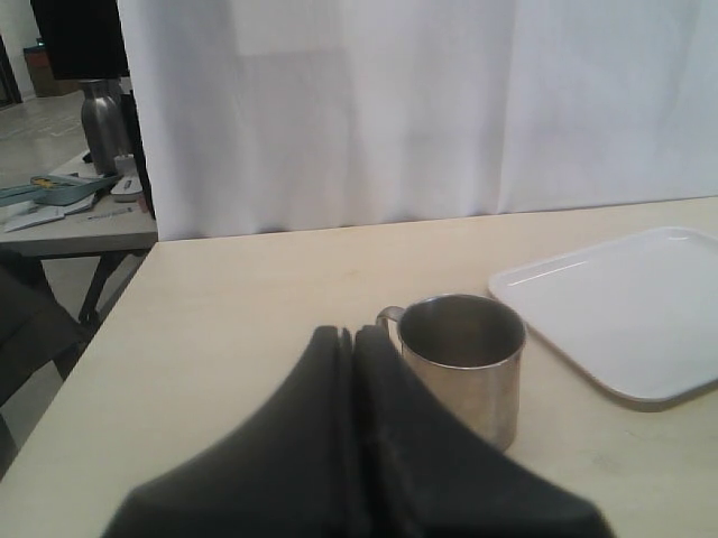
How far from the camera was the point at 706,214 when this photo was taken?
64.2cm

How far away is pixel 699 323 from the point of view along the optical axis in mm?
463

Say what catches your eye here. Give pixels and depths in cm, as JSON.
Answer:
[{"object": "side table", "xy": [79, 219], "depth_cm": 84.1}, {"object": "tray", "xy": [628, 315], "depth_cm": 48.1}]

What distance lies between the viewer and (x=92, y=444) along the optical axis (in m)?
0.396

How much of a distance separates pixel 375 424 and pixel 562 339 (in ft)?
1.367

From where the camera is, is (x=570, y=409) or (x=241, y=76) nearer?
(x=570, y=409)

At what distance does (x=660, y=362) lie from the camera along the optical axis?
423 mm

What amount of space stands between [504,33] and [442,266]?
0.251 meters

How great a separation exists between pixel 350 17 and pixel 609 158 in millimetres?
341

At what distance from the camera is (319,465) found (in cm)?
6.5

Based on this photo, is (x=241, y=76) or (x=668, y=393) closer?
(x=668, y=393)

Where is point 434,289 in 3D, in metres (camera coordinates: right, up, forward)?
(0.077, -0.045, 0.544)

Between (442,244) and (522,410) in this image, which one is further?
(442,244)

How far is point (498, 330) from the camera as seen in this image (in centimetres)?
36.5

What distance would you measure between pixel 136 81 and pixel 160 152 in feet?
0.268

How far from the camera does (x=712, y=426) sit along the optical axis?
1.202 feet

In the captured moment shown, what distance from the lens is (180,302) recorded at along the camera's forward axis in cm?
56.4

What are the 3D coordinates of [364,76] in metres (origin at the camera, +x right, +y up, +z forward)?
(0.008, 0.181, 0.599)
